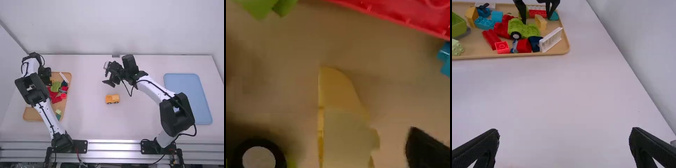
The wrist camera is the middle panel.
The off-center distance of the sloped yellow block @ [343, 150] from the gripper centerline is 1.3 cm to the right.
